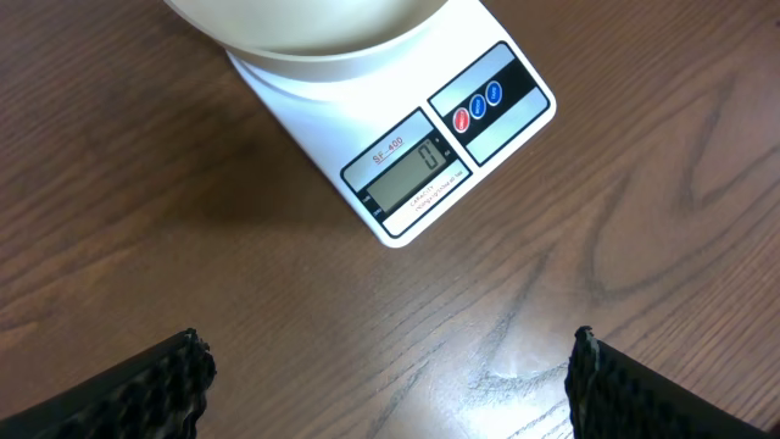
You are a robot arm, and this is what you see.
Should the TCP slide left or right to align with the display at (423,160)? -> right
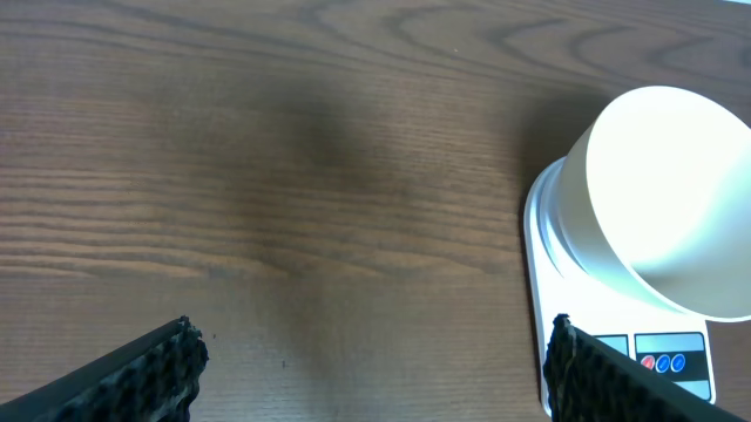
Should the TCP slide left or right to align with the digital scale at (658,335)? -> right
